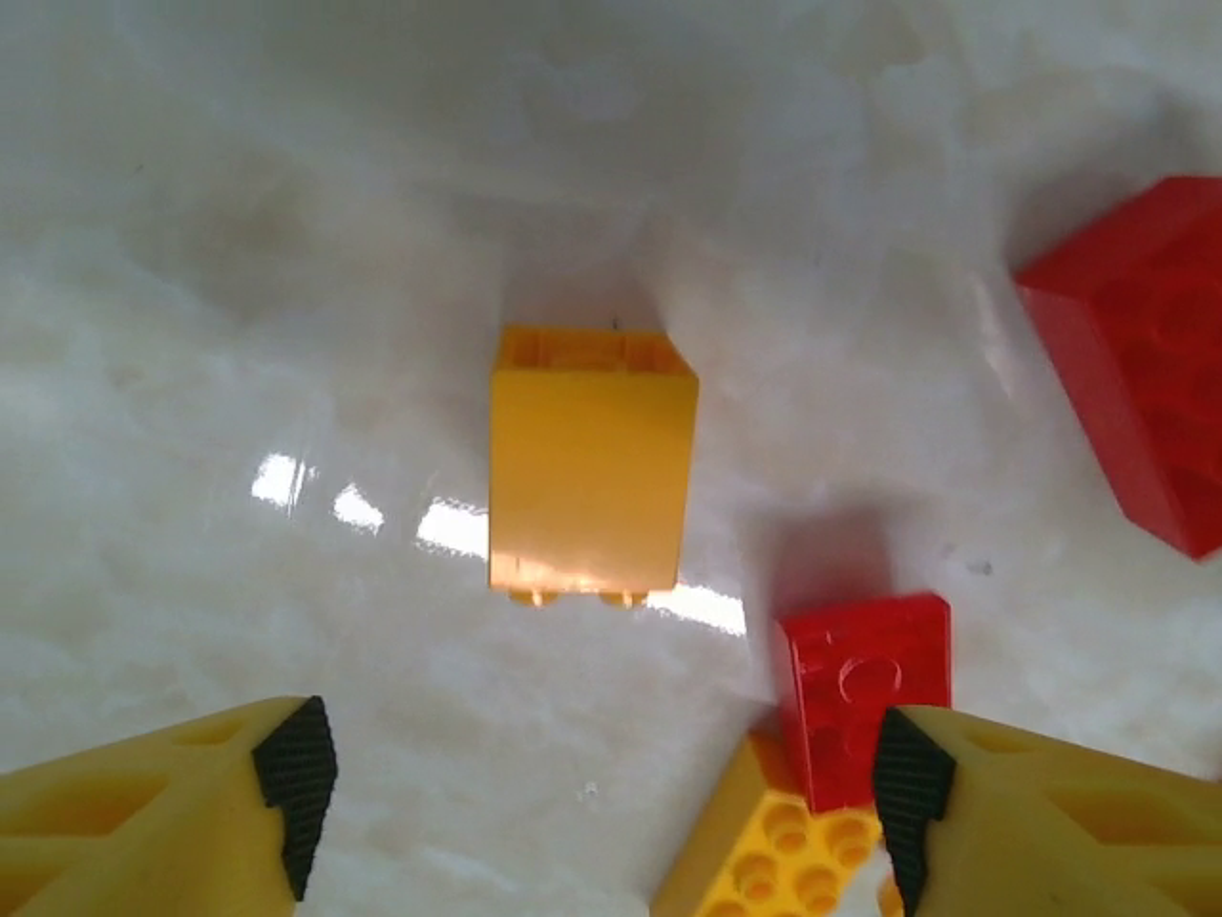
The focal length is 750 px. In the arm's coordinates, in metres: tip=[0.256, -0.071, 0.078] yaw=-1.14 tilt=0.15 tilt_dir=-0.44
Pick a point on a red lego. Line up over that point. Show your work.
Red lego: pixel (1127, 300)
Where the gripper would land: (581, 596)
Error right in the image ≈ 0.091 m
Error up in the image ≈ 0.047 m
Image right, in the arm's axes = (cos(yaw), sin(yaw)) = (cos(-1.14), sin(-1.14)) = (0.418, -0.909)
Image up, in the arm's axes = (-sin(yaw), cos(yaw)) = (0.909, 0.418)
Move = error right × image right + error up × image up = 0.091 × (0.418, -0.909) + 0.047 × (0.909, 0.418) = (0.081, -0.063) m
New position = tip + move = (0.256, -0.071) + (0.081, -0.063) = (0.337, -0.134) m
Distance to move = √(0.081² + (-0.063)²) = 0.103 m
Lined up before the move (within 0.02 m)? 0.103 ≥ 0.02, so no
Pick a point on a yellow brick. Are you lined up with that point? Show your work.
Yellow brick: pixel (592, 405)
Where the gripper would land: (581, 596)
Error right in the image ≈ 0.002 m
Error up in the image ≈ 0.033 m
Image right, in the arm's axes = (cos(yaw), sin(yaw)) = (cos(-1.14), sin(-1.14)) = (0.418, -0.909)
Image up, in the arm's axes = (-sin(yaw), cos(yaw)) = (0.909, 0.418)
Move = error right × image right + error up × image up = 0.002 × (0.418, -0.909) + 0.033 × (0.909, 0.418) = (0.031, 0.012) m
New position = tip + move = (0.256, -0.071) + (0.031, 0.012) = (0.287, -0.059) m
Distance to move = √(0.031² + 0.012²) = 0.033 m
Lined up (within 0.02 m)? 0.033 ≥ 0.02, so no
